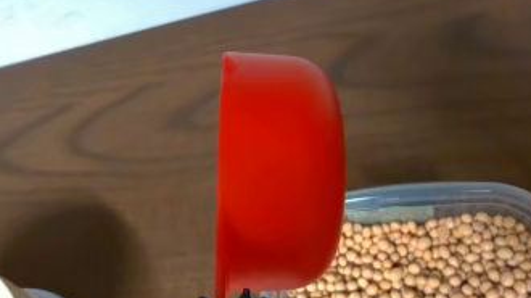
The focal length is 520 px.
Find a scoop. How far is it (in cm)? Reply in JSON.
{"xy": [280, 120], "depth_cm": 9.9}
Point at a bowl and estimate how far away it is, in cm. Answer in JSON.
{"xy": [417, 203], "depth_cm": 28.8}
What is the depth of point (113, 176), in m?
0.446
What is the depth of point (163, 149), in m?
0.439
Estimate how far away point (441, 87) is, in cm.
37.6
